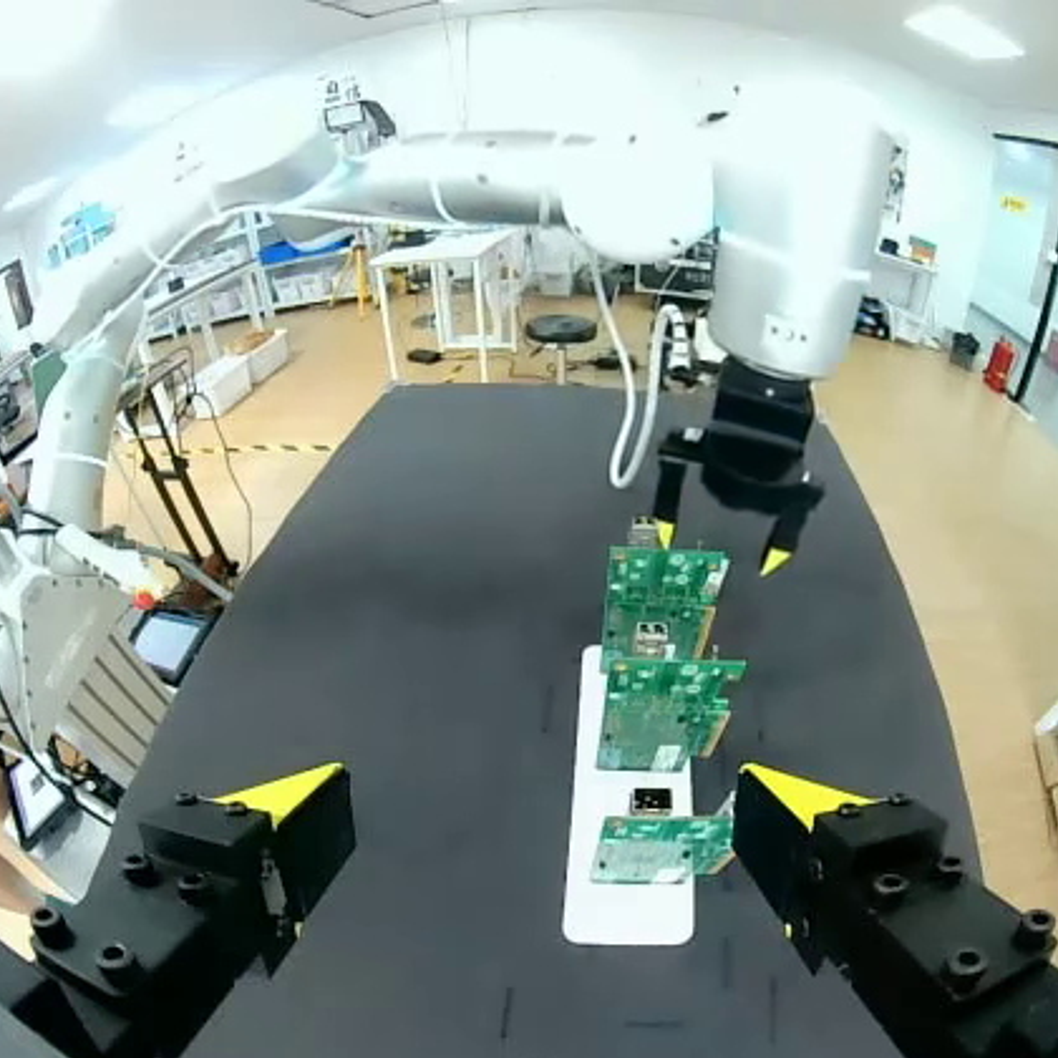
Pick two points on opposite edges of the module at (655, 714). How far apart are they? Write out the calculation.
True size ≈ 6.7 cm
Edge pixels: (606, 713), (730, 716)
Apparent size = √((730 - 606)² + (716 - 713)²) = 124 px
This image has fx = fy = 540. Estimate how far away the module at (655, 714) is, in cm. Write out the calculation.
Distance = focal length × true size / apparent size = 540 × 6.7 / 124 = 29.2 cm
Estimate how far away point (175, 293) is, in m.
2.111
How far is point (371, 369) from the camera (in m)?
2.715
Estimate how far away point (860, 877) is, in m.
0.066
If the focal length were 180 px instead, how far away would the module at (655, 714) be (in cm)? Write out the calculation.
Distance = focal length × true size / apparent size = 180 × 6.7 / 124 = 9.7 cm
